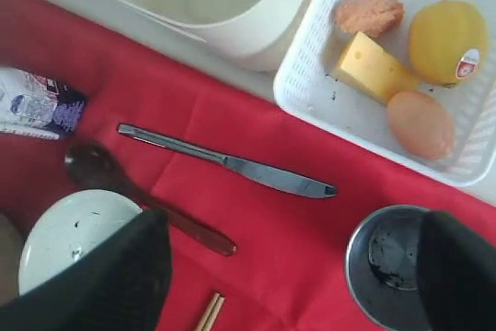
- Looking at this frame, how far are the fingertips from the yellow fruit at (448, 33)? Report lengths in millimetres.
- The gap is 247 mm.
- tool tip to the egg at (420, 123), distance please
Report lengths in millimetres.
- The fingertips are 238 mm from the egg at (420, 123).
- how much further forward from the fingertips to the yellow cheese wedge at (364, 65)
Report lengths in millimetres.
- About 239 mm along the axis.
- Tell me the sideways offset of the yellow cheese wedge at (364, 65) relative to the end effector. Report lengths in millimetres.
- 59 mm to the right, roughly.
